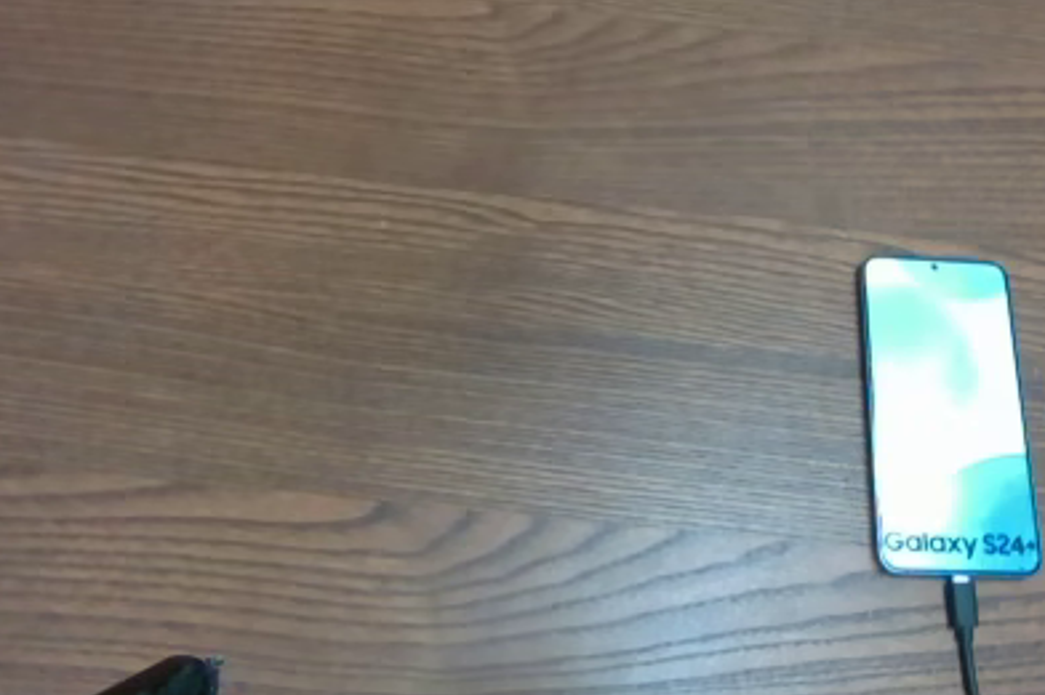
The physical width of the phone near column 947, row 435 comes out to 8 cm.
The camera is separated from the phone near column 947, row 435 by 40 cm.
